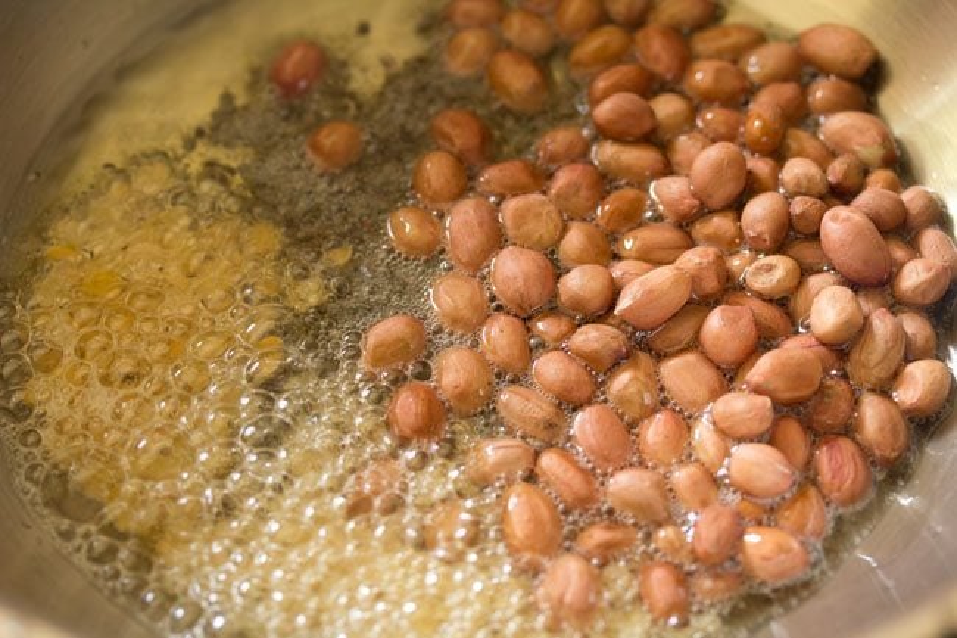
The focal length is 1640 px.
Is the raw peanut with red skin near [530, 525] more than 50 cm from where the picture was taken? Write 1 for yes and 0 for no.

0

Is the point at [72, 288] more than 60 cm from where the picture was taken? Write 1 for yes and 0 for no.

0

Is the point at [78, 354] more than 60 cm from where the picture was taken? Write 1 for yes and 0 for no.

0

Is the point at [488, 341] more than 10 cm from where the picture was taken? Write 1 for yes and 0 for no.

1

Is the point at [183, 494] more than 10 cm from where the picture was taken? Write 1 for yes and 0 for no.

1

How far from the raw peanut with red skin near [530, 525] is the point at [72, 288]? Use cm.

9.5 cm

